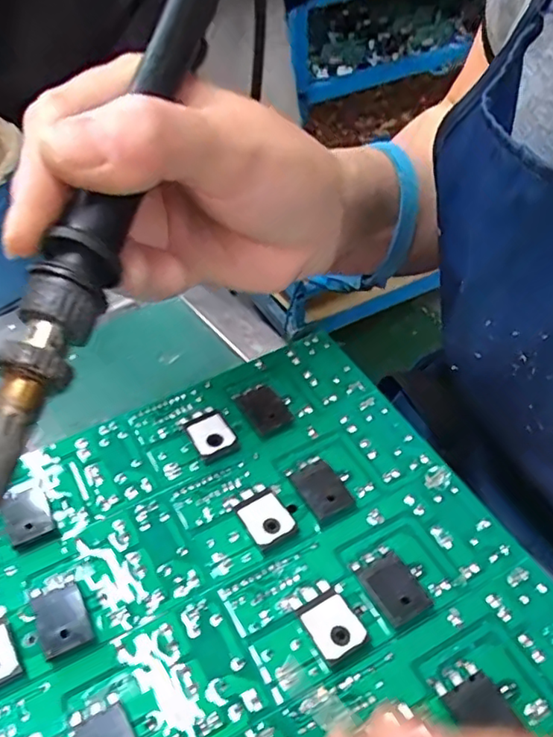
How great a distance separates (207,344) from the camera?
0.308 metres

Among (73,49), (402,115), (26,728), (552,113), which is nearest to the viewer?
(26,728)

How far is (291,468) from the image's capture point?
0.214 m

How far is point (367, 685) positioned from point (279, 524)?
0.059 m

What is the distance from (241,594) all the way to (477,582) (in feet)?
0.253

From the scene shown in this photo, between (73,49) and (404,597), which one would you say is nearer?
(404,597)

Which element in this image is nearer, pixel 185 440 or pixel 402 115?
pixel 185 440

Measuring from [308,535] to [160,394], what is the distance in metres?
0.136

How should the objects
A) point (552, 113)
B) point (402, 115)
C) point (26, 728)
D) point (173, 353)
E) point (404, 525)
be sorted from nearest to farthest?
point (26, 728), point (404, 525), point (552, 113), point (173, 353), point (402, 115)

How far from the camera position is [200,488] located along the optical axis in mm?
210

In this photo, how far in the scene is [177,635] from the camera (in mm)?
171

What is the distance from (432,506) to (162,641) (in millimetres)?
103

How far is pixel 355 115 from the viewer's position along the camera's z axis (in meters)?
1.196

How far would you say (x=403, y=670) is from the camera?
160 millimetres

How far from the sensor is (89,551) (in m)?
0.194

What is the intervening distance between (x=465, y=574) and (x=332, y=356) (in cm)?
11.0

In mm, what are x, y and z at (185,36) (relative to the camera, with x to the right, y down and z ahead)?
(-27, -99, 196)

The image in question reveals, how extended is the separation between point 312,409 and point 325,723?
118 millimetres

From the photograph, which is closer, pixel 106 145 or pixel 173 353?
pixel 106 145

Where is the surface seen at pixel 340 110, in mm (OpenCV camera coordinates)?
(125, -476, 1186)

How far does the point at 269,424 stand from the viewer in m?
0.225

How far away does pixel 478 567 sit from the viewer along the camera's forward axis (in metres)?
0.181

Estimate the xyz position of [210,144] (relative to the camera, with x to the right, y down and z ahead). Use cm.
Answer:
(-1.8, -6.0, 17.3)
